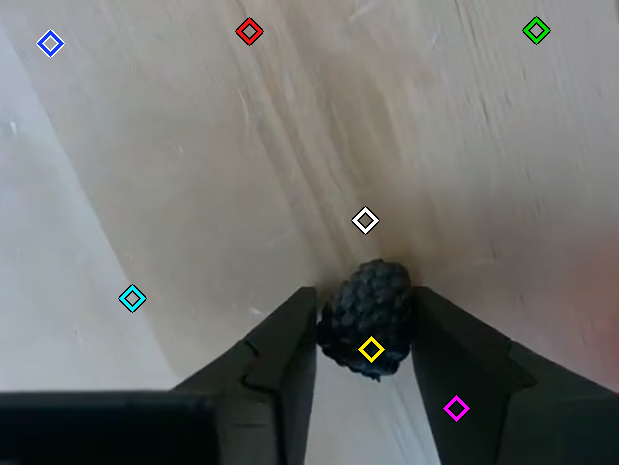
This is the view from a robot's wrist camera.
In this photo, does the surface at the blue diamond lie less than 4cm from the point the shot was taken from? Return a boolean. false
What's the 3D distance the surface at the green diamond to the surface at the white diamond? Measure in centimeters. 6.0cm
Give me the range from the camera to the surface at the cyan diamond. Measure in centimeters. 11.4cm
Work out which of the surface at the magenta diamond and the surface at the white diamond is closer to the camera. the surface at the magenta diamond
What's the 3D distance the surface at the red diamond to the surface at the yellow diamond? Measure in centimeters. 7.9cm
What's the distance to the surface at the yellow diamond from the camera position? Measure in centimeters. 9.5cm
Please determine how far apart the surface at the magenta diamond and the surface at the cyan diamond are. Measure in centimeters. 8.5cm
